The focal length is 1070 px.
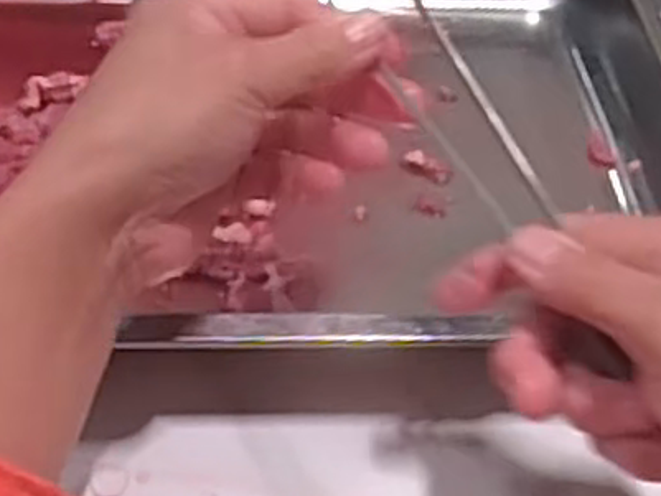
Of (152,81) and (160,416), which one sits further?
(160,416)

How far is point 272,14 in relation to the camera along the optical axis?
0.35m

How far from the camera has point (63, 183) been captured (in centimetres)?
29.4

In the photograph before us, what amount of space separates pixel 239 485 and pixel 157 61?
0.16m

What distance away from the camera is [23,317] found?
289mm

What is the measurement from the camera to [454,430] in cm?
40.3

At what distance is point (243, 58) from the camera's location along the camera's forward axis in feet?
1.04

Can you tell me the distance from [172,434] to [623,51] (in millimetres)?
288

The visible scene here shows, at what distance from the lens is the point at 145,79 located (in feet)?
1.01

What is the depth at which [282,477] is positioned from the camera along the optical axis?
38.3 centimetres

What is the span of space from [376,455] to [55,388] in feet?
0.45

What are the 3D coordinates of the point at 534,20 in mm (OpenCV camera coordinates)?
(111, -124, 588)

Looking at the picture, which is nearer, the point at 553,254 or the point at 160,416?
the point at 553,254

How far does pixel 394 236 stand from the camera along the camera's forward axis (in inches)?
18.82

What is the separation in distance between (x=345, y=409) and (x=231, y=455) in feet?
0.16

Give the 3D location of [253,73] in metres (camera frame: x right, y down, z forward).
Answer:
(-0.023, -0.052, 0.317)

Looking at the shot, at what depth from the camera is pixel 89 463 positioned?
37.9cm

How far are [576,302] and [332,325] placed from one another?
0.10 metres

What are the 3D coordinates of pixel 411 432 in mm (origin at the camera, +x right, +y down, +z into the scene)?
(30, 69, 401)

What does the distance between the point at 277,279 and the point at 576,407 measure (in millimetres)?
156
